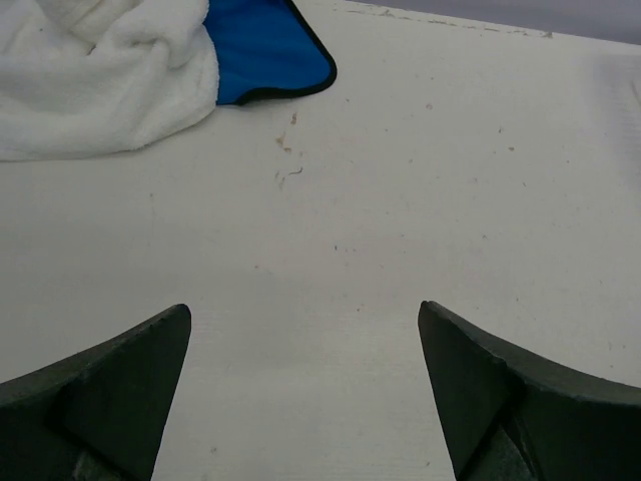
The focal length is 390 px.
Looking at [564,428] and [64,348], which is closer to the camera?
[564,428]

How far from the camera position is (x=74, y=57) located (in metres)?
0.37

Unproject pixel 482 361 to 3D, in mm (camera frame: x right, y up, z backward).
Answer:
(37, -28, -92)

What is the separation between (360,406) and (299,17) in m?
0.44

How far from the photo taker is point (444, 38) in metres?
0.50

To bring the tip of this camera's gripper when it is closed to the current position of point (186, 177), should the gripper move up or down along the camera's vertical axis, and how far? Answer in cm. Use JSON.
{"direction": "up", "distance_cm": 8.9}

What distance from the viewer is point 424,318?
143 millimetres

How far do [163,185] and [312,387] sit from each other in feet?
0.77

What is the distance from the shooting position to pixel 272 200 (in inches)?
15.22

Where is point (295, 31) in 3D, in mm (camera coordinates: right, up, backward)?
(-38, 256, -468)

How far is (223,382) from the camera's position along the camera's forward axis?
12.66 inches

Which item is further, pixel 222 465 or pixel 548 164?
pixel 548 164

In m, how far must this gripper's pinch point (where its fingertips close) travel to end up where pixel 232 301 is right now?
0.21

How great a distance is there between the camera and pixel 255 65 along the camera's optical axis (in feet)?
1.45

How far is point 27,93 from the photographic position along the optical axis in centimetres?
36.3

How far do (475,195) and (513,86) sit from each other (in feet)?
0.59

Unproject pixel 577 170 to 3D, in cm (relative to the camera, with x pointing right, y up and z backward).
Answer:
(29.5, 8.6, -45.5)

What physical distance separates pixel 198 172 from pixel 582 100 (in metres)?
0.48

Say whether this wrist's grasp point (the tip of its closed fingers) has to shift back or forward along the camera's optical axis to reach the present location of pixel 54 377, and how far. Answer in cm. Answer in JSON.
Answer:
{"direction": "back", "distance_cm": 6.7}

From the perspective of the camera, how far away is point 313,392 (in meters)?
0.33

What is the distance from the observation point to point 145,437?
0.356ft

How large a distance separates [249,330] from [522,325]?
259 millimetres

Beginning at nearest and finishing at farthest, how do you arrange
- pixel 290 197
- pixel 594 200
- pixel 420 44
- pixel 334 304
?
pixel 334 304 → pixel 290 197 → pixel 594 200 → pixel 420 44

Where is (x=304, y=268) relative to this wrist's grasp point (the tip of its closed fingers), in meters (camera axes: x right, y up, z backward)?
(-0.012, 0.002, -0.218)

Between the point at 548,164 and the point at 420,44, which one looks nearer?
the point at 548,164

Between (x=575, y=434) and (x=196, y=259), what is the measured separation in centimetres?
33.5

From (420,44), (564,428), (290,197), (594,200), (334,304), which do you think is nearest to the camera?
(564,428)
